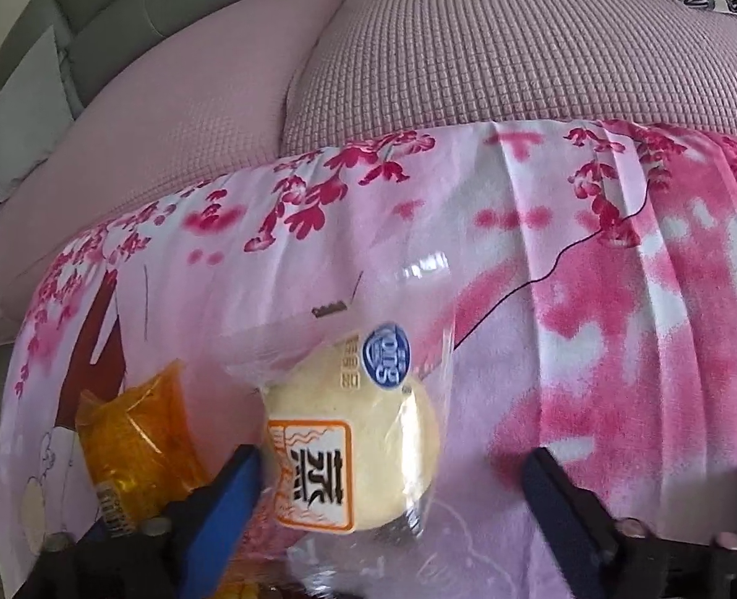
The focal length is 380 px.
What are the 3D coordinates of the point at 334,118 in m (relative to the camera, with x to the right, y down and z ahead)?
(-0.024, -0.126, 0.243)

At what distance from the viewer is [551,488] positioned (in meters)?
0.08

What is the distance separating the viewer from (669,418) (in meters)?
0.09

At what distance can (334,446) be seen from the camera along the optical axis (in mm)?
84

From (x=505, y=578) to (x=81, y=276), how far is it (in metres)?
0.34

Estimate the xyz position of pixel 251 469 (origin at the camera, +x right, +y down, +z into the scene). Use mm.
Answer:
(-34, 47, 97)

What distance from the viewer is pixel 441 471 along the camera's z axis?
11.4cm

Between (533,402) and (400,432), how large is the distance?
5.1 centimetres

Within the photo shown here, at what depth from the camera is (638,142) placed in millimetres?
143

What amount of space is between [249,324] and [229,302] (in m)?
0.02

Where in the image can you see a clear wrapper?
[352, 441]

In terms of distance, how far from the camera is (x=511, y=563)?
93 mm

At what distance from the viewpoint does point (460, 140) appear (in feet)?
0.57

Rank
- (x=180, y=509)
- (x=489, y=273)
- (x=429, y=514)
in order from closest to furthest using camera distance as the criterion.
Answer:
(x=180, y=509), (x=429, y=514), (x=489, y=273)

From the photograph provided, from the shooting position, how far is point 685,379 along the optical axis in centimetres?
9.6

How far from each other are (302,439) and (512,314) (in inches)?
3.30

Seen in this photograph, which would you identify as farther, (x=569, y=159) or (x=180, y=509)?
(x=569, y=159)

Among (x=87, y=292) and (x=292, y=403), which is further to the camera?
(x=87, y=292)
